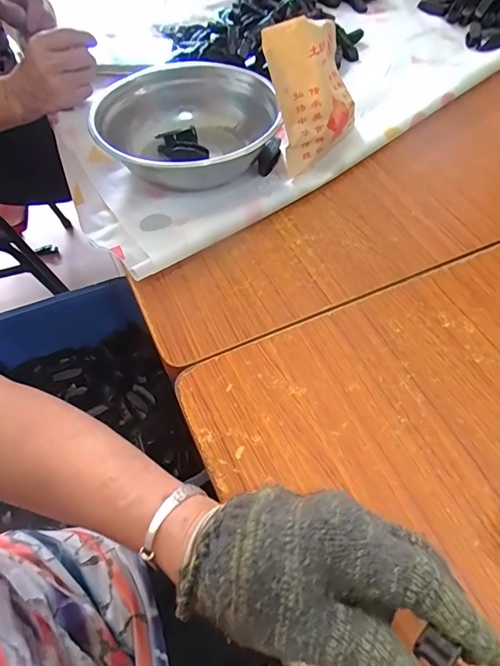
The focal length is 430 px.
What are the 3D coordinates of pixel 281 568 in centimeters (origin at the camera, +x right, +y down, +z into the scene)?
(1.5, 11.5, 20.8)

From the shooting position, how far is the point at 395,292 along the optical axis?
401 millimetres

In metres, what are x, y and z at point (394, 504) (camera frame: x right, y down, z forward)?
(0.103, 0.122, 0.303)

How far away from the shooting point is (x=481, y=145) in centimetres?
51.5

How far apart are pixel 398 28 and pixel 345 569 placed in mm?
787

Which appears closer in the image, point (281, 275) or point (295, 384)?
point (295, 384)

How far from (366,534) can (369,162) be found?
42.3 centimetres

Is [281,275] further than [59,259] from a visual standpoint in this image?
No

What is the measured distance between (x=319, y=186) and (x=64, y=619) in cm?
47.8

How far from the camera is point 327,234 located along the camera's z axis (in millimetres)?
445

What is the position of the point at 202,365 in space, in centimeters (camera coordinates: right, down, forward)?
(-4.0, 2.8, 35.9)

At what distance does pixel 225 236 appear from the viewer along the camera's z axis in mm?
430

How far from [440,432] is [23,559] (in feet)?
1.229

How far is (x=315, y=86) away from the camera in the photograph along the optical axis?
43.5cm

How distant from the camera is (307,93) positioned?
438mm

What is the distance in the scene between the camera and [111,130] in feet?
1.607

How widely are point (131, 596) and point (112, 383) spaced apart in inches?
18.52

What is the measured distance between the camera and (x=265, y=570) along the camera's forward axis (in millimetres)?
209

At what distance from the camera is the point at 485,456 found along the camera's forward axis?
323 mm

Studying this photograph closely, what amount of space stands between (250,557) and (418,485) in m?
0.157

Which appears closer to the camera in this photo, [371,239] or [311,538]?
[311,538]

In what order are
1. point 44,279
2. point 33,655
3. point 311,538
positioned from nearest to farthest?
point 311,538 → point 33,655 → point 44,279

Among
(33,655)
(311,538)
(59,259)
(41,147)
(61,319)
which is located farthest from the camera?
(59,259)
